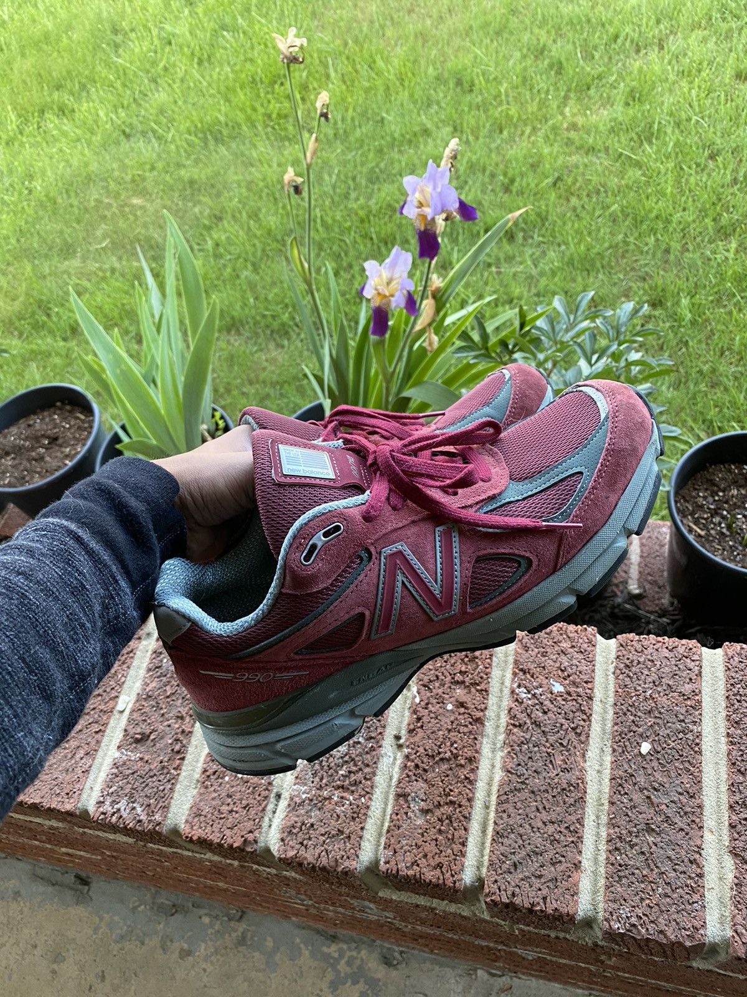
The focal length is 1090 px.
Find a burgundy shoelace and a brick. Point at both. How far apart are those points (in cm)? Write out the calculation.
Burgundy shoelace: at (432, 472), depth ≈ 59.2 cm
Brick: at (657, 800), depth ≈ 60.2 cm
Gap across the image ≈ 21.9 cm
Depth gap = 60.2 - 59.2 = 1.0 cm
Straight-line distance = √(gap across the image² + depth gap²) = √(21.9² + 1.0²) = 21.9 cm
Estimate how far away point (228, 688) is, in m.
0.556
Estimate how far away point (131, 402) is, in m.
0.758
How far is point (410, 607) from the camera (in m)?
0.573
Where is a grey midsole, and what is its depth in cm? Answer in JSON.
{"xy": [474, 634], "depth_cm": 59.7}
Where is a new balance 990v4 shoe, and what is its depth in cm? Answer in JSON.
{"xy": [398, 564], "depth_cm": 56.7}
